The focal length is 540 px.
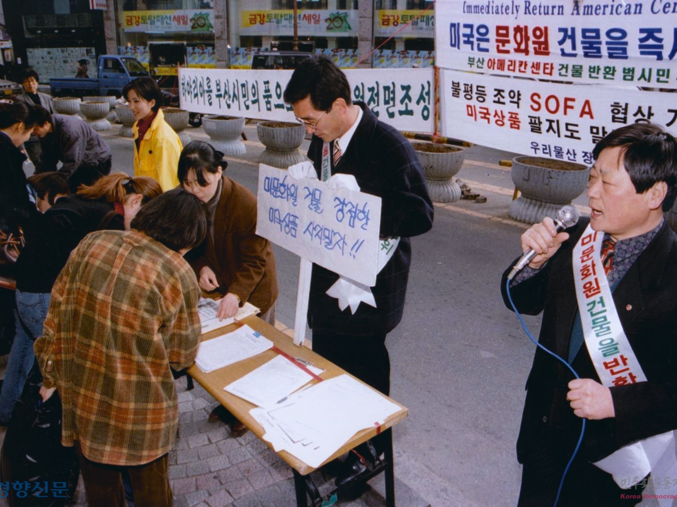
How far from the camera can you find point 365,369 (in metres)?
2.84

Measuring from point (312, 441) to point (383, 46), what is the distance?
81.2 feet

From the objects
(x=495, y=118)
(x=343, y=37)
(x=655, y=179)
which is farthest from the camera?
(x=343, y=37)

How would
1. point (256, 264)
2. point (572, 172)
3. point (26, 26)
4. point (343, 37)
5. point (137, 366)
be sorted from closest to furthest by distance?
point (137, 366) → point (256, 264) → point (572, 172) → point (343, 37) → point (26, 26)

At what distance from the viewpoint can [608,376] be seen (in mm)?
1762

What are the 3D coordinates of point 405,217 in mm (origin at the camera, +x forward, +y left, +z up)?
(2404, -299, 161)

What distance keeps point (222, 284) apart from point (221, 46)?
2426cm

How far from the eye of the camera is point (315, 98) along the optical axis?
246 centimetres

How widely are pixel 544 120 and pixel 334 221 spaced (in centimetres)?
238

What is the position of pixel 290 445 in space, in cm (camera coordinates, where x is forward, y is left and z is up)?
(202, 18, -72)

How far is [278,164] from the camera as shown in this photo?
1070 cm

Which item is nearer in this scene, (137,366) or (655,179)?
(655,179)

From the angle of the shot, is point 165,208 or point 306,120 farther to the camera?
point 306,120

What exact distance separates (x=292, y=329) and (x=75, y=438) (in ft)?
7.82

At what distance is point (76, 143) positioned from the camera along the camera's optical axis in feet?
18.5

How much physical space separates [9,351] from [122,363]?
2.81 meters

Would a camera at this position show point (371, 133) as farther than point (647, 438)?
Yes

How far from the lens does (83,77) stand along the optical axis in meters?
22.0

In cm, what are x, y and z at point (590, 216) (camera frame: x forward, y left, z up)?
(192, -90, 13)

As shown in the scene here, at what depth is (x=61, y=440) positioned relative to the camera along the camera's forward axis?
242cm

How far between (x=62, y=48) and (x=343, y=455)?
107 ft

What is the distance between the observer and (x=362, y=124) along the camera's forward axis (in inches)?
101

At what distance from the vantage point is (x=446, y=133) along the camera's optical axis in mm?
4522
